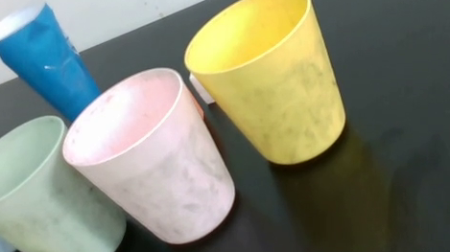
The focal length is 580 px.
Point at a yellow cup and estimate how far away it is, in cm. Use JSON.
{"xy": [272, 78], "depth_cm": 28.6}
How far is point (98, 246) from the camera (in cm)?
34.7
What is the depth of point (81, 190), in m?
0.33
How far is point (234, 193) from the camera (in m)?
0.34
